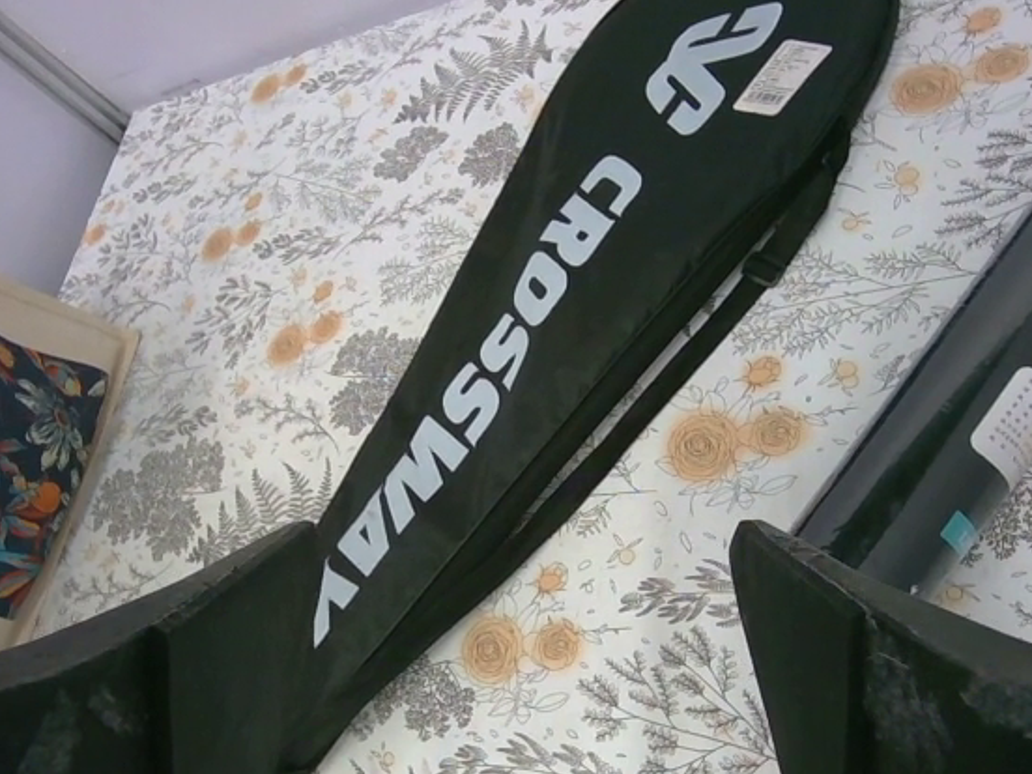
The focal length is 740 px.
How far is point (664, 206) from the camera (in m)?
0.460
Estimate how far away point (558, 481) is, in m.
0.452
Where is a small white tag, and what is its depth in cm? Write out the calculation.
Location: (793, 62)
Opposite edges: (752, 112), (809, 43)
Apparent span = sqrt((809 - 752)^2 + (112 - 43)^2) = 89 px
Actual span: about 5.9 cm
Depth = focal length * actual span / apparent span = 740 * 5.9 / 89 = 49.1 cm
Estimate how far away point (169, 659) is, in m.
0.089
